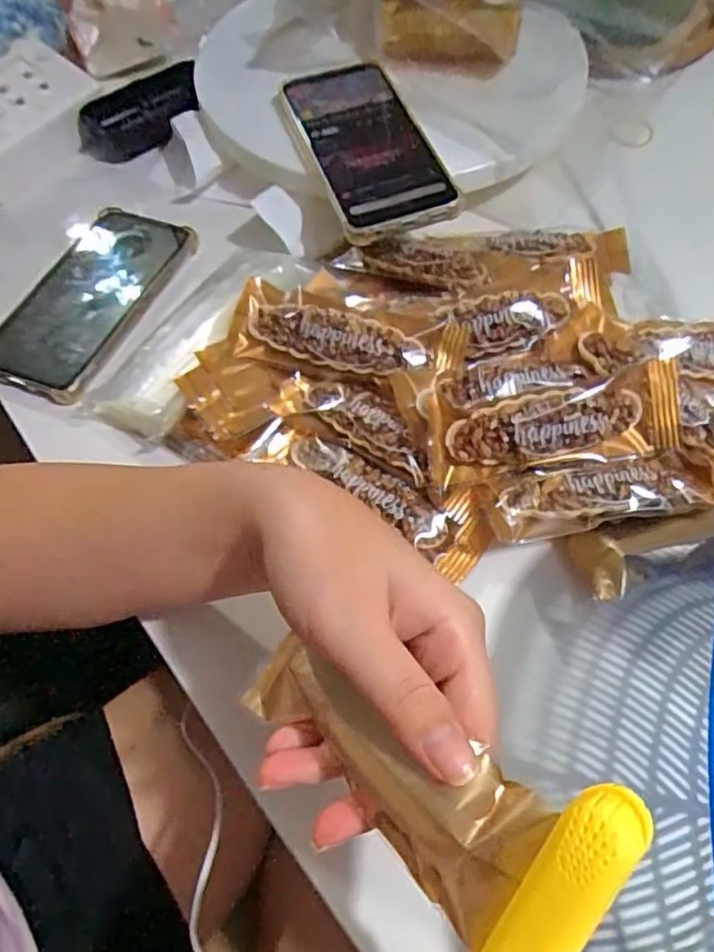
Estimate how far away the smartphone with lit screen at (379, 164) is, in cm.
43.5
